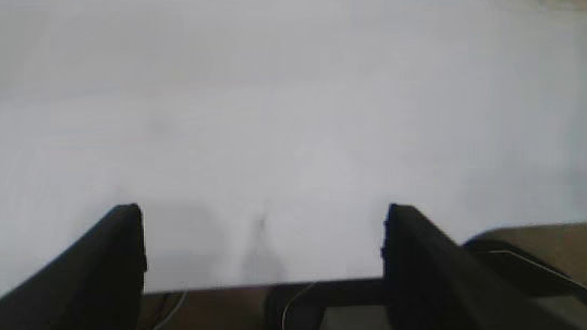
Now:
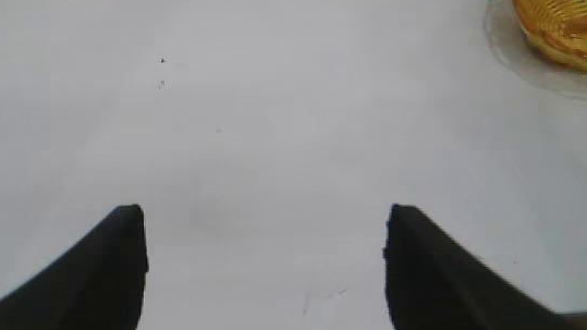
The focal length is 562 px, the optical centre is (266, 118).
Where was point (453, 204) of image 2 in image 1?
[418, 127]
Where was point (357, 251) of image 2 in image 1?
[318, 174]
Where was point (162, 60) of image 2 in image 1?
out of view
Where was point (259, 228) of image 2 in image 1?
[219, 149]
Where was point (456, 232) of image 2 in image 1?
[418, 157]
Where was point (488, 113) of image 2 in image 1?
[467, 26]
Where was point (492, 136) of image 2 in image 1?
[468, 53]
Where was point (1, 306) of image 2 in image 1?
on the gripper
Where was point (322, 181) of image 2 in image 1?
[286, 100]
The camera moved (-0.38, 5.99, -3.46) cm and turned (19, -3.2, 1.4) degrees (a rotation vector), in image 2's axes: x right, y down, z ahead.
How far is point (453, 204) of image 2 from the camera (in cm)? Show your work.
Same point in image 1: (418, 127)
Lens distortion: small
Without the rotation = (418, 127) rotated by (-19, 3.2, -1.4) degrees = (466, 319)
Disparity in y = 319 - 204 = 115 px
Pixels from centre = 319 - 118 = 201 px
Depth = (focal length * move down - pixels from centre * move ahead) / disparity = (562 * 5.99 - 201 * (-3.46)) / 115 = (3366.38 - (-695.46)) / 115 = 4061.84 / 115 = 35.3 cm
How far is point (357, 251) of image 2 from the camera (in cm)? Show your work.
Same point in image 1: (318, 174)
Lens distortion: small
Without the rotation = (318, 174) rotated by (-19, 3.2, -1.4) degrees = (361, 376)
Disparity in y = 376 - 251 = 125 px
Pixels from centre = 376 - 118 = 258 px
Depth = (focal length * move down - pixels from centre * move ahead) / disparity = (562 * 5.99 - 258 * (-3.46)) / 125 = (3366.38 - (-892.68)) / 125 = 4259.06 / 125 = 34.1 cm
